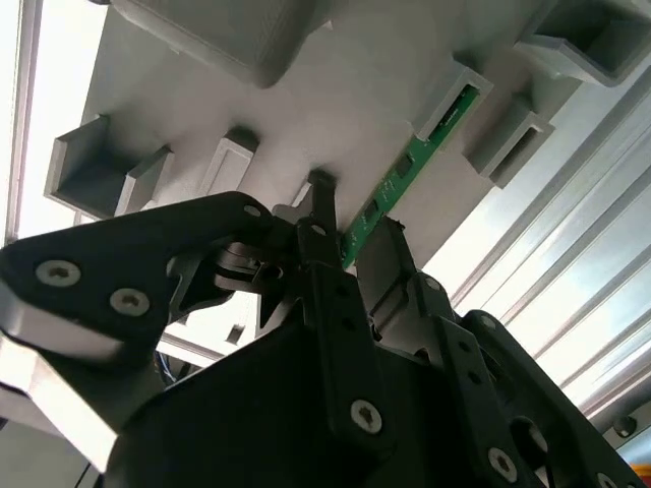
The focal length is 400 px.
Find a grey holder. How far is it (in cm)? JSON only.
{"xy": [94, 180], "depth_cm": 20.6}
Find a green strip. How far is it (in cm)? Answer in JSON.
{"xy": [419, 151], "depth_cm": 19.2}
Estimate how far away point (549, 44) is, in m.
0.155
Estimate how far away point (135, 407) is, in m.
0.065
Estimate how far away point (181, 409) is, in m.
0.060
